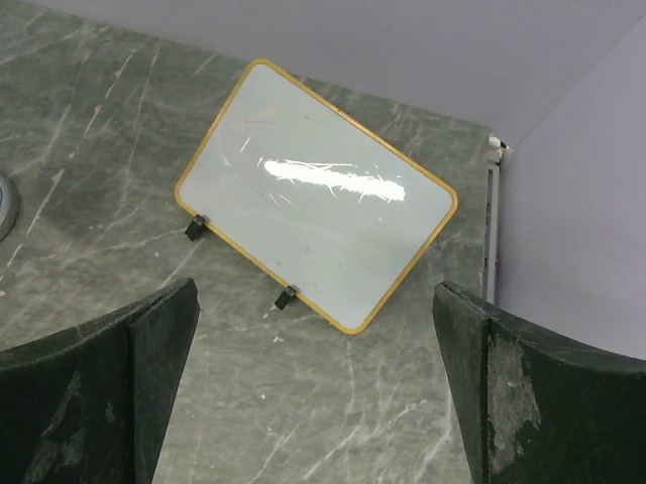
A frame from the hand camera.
The z-distance from the camera to the spot at pixel [142, 356] is 10.2 cm.
From the lens, the spot at pixel [281, 19] is about 57.0 cm away.
Judging by eye, the spot at pixel [379, 29] is 55.0 cm from the camera.
In terms of distance to the camera, between the spot at pixel [114, 305] and the spot at pixel [480, 435] the larger belongs to the spot at pixel [114, 305].
When the spot at pixel [381, 148] and the spot at pixel [487, 339] are compared by distance to the camera, the closer is the spot at pixel [487, 339].
Taking depth into account, the spot at pixel [381, 148] and the spot at pixel [114, 305] are 36.8 cm apart.
